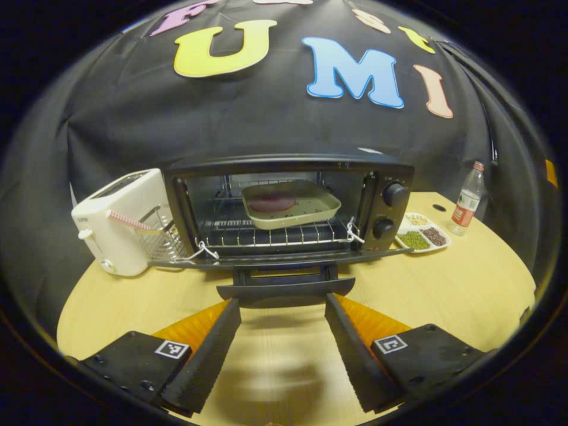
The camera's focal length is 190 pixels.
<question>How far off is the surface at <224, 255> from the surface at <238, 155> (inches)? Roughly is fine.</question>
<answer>7</answer>
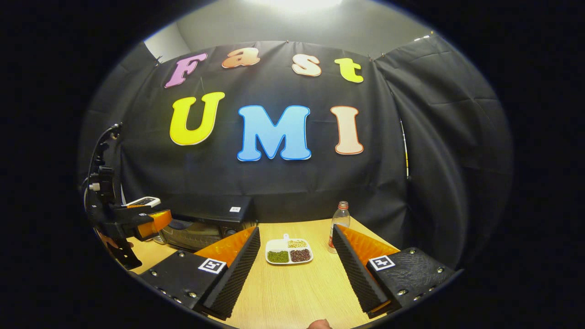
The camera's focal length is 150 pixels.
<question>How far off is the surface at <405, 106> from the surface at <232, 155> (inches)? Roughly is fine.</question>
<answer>42</answer>
